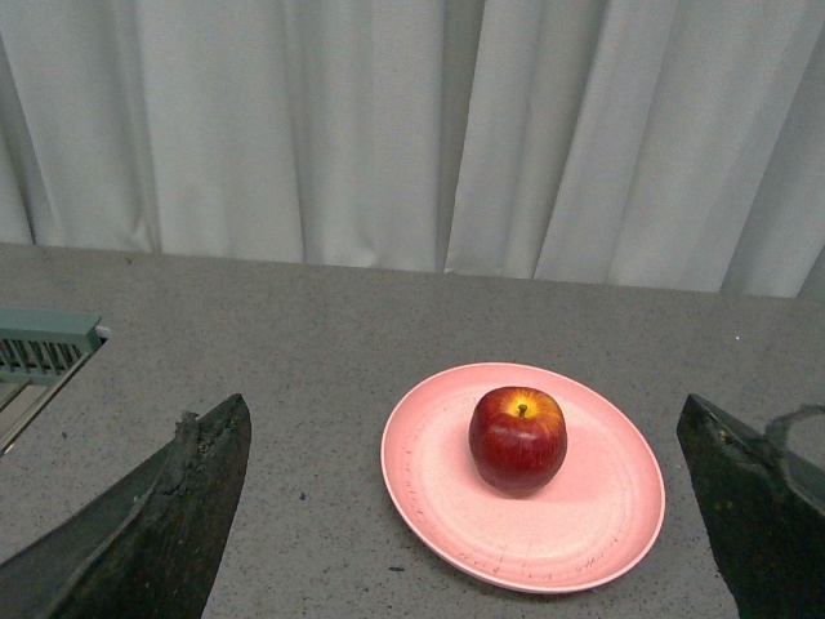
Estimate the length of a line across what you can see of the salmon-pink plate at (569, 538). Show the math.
Actual size ≈ 22.1 cm
Edges: (393, 413), (652, 542)
Apparent size = √((652 - 393)² + (542 - 413)²) = 289 px
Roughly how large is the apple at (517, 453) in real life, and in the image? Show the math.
Actual size ≈ 8.4 cm
Edges: (517, 386), (517, 494)
Apparent size = 494 - 386 = 108 px
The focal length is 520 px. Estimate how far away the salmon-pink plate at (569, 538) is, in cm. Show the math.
Depth = focal length · actual size / apparent size = 520 · 22.1 / 289 = 39.8 cm
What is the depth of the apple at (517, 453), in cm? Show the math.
Depth = focal length · actual size / apparent size = 520 · 8.4 / 108 = 40.4 cm
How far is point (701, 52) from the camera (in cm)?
56.4
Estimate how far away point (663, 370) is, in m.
0.57
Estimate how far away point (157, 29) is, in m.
0.58
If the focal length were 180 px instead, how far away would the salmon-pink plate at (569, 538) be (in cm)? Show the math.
Depth = focal length · actual size / apparent size = 180 · 22.1 / 289 = 13.8 cm
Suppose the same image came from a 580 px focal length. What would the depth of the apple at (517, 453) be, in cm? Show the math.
Depth = focal length · actual size / apparent size = 580 · 8.4 / 108 = 45.1 cm
